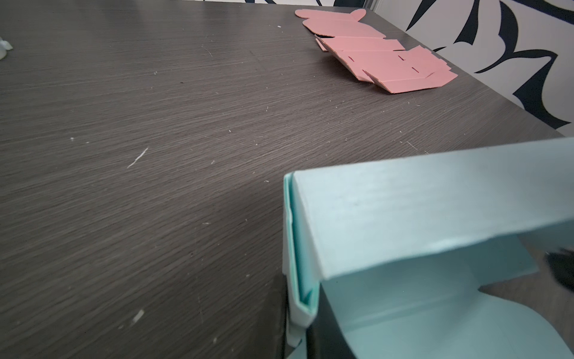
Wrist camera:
When you look at this photo, can you tell me which of the two, point column 445, row 22 or point column 415, row 169, is positioned farther away from the camera that took it?
The more distant is point column 445, row 22.
From where the camera stands, is point column 224, row 245 or point column 273, row 76 closer?
Point column 224, row 245 is nearer the lens.
depth from camera for point column 383, row 103
Point column 383, row 103 sits about 31.8 cm away.
Estimate, in the real 3D scene, the distance from point column 285, row 88 to point column 224, row 245.
They're about 21.1 cm apart.
Where along the depth axis is point column 75, row 208, counting from the camera?
Close to 14.3 cm.
What is the depth value of point column 285, row 88?
The camera is 28.2 cm from point column 285, row 88.
